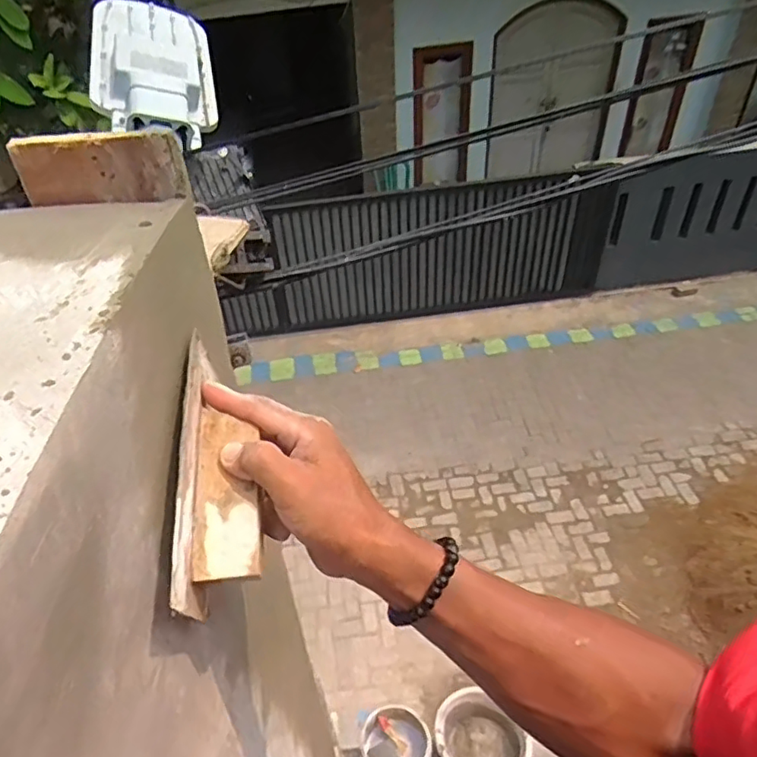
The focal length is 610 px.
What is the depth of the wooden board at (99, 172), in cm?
36.9
